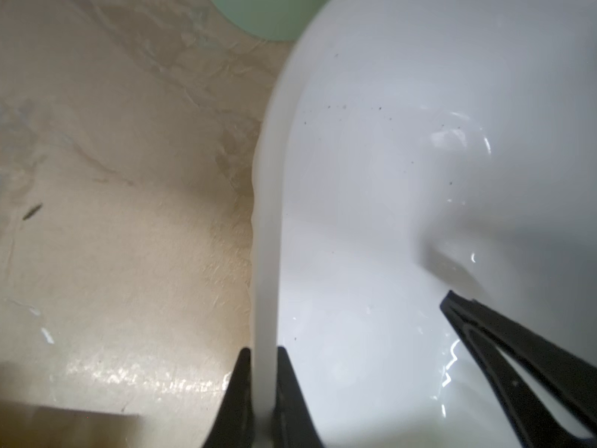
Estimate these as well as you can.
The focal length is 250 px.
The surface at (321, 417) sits 149 mm from the camera.
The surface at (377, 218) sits 147 mm from the camera.
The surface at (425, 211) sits 154 mm from the camera.
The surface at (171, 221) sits 136 mm from the camera.
